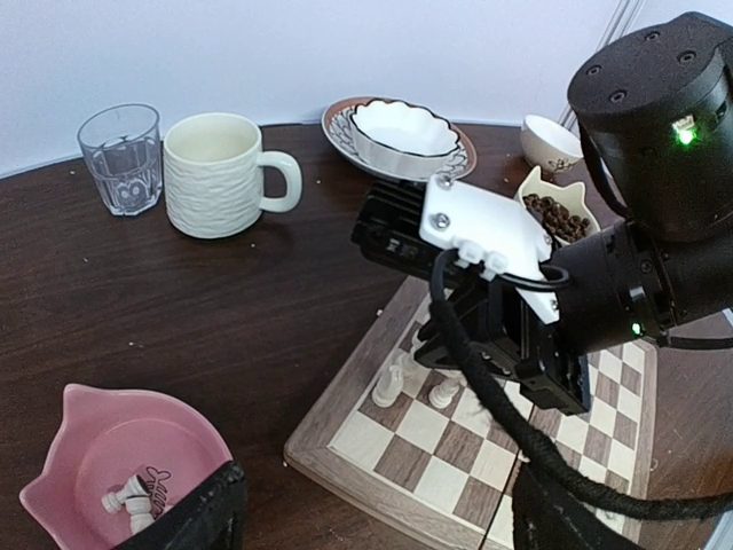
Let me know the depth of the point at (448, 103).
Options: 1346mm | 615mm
615mm
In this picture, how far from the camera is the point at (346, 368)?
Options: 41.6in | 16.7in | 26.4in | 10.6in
10.6in
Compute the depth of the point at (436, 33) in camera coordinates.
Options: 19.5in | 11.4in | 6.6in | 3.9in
19.5in
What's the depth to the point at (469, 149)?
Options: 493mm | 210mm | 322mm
493mm
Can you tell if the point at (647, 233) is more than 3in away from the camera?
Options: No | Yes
Yes
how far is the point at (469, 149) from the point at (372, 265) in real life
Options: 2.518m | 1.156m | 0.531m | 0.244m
0.244m
